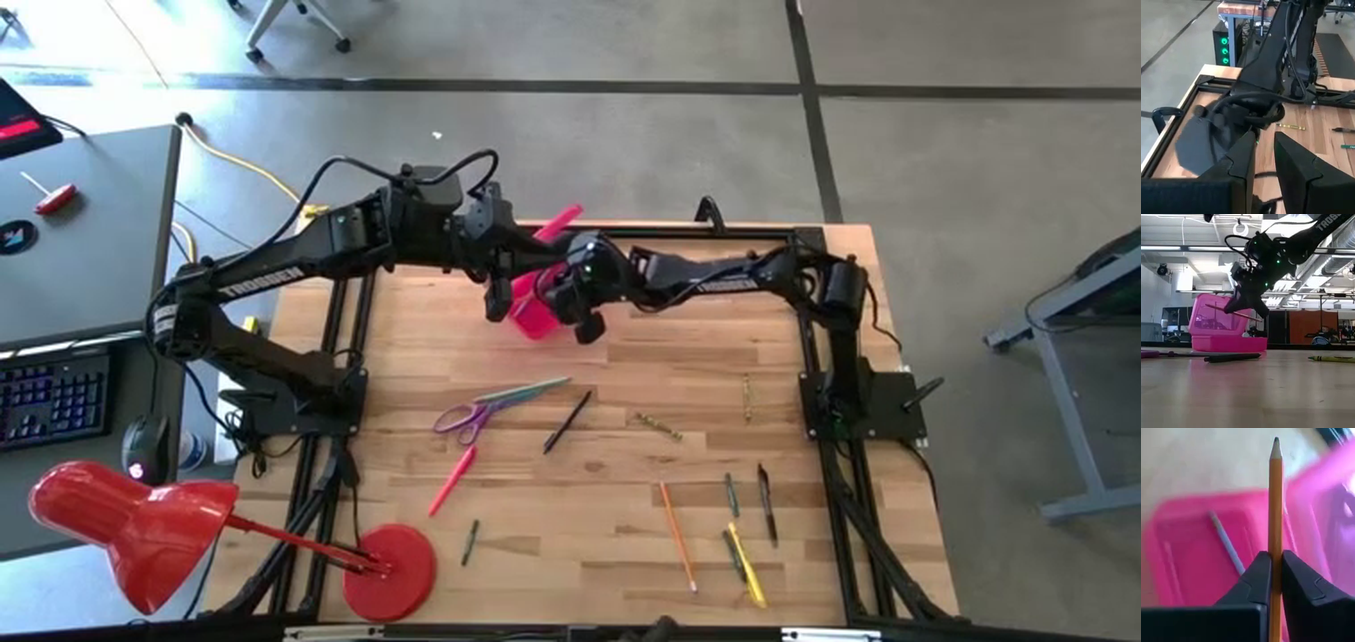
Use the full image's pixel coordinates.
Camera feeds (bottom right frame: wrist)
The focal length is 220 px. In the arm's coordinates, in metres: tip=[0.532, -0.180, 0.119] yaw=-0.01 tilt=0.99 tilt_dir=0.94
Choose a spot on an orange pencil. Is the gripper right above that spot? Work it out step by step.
Orange pencil: pixel (1276, 502)
Going straight down, the gripper lands at: (1182, 580)
Offset right in the picture ≈ -0.014 m, ignoring height (the point only appears right of the landing spot because of the viewpoint)
Offset up in the picture ≈ 0.022 m
Picture right, in the arm's axes = (cos(yaw), sin(yaw)) = (cos(-0.01), sin(-0.01)) = (1.000, -0.010)
Picture up, in the arm's axes = (-sin(yaw), cos(yaw)) = (0.010, 1.000)
Move = offset right × picture right + offset up × picture up = -0.014 × (1.000, -0.010) + 0.022 × (0.010, 1.000) = (-0.014, 0.022) m
Target = tip + move = (0.532, -0.180) + (-0.014, 0.022) = (0.518, -0.158) m
Length of the move = √((-0.014)² + 0.022²) = 0.026 m
Lined up (within 0.02 m)? 0.026 ≥ 0.02, so no
